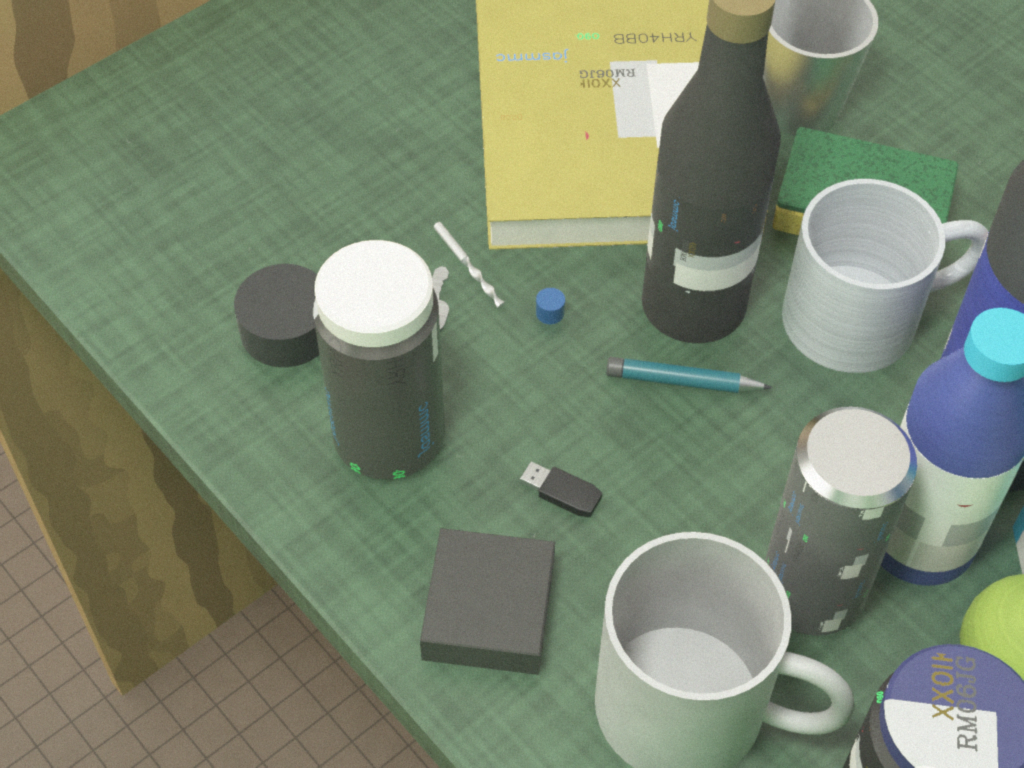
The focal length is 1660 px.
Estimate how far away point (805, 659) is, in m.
0.728
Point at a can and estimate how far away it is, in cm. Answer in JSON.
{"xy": [839, 515], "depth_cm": 72.5}
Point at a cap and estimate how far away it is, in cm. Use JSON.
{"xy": [550, 306], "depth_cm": 92.5}
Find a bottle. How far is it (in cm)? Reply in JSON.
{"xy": [713, 181], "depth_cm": 81.6}
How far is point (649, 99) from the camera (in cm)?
99.7
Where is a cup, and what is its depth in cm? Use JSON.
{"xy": [813, 76], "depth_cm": 96.3}
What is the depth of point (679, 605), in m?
0.804
